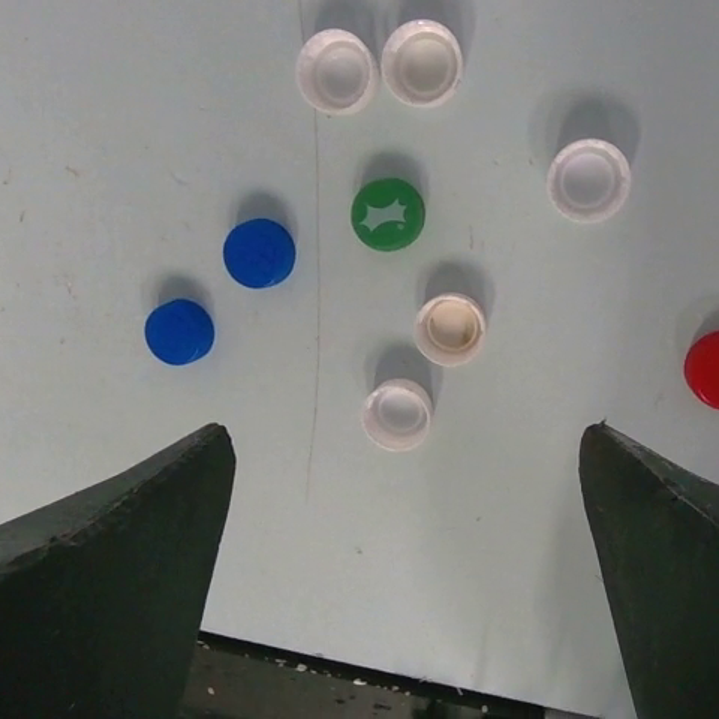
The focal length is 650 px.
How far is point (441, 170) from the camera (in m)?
0.27
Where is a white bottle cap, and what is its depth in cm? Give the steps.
Position in the image: (337, 74)
Opposite edges: (306, 42), (366, 103)
Size in pixels = √((366 − 306)² + (103 − 42)²) = 86 px
Real size ≈ 3.3 cm
Depth = focal length × real size ÷ size in pixels = 650 × 3.3 ÷ 86 = 24.9 cm
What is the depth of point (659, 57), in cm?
24.0
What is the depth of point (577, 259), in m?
0.27
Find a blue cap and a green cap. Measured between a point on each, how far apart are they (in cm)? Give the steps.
Blue cap: pixel (258, 243), depth ≈ 28.1 cm
Green cap: pixel (385, 216), depth ≈ 26.4 cm
Difference in the image plane ≈ 5.7 cm
Depth difference = 28.1 − 26.4 = 1.7 cm
Distance = √(difference in the image plane² + depth difference²) = √(5.7² + 1.7²) = 5.9 cm
